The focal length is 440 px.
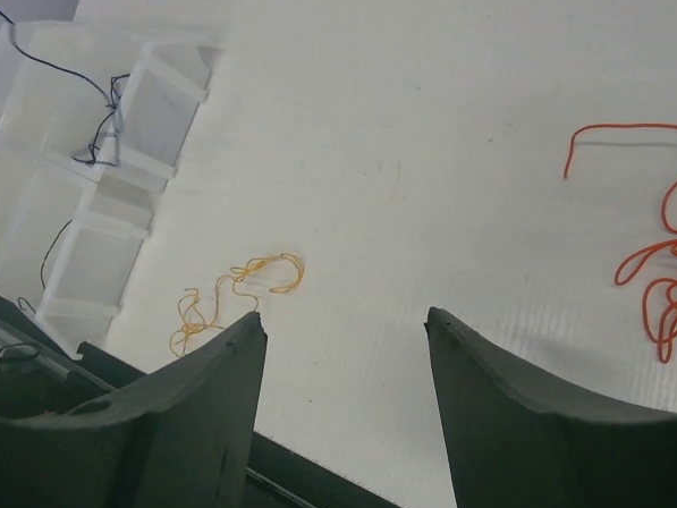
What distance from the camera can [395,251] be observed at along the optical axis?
0.330 metres

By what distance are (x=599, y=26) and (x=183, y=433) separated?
34.4 cm

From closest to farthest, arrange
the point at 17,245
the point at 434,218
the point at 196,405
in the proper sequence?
the point at 196,405 → the point at 434,218 → the point at 17,245

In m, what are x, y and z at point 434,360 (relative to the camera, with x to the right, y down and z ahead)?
(0.030, 0.033, 0.136)

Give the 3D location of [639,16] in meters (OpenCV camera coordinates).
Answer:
(0.191, -0.151, 0.278)

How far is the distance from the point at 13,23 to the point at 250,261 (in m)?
0.620

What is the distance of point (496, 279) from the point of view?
28.8 centimetres

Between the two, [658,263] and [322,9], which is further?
[322,9]

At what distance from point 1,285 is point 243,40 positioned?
36.6 cm

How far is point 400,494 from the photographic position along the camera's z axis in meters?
0.290

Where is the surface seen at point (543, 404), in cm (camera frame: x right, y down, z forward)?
(3.3, 2.4, 6.9)

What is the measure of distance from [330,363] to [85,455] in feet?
0.972

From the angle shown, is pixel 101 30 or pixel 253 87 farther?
pixel 101 30

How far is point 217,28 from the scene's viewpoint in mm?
500

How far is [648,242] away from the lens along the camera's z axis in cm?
24.9

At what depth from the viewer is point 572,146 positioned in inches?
11.07

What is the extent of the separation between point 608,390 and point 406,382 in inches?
4.83

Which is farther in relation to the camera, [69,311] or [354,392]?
[69,311]

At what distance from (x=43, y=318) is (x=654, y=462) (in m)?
0.485

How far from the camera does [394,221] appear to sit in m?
0.336

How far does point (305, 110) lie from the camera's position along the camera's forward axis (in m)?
0.406

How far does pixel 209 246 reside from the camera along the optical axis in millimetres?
433

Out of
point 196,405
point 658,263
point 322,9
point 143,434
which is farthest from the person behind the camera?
point 322,9
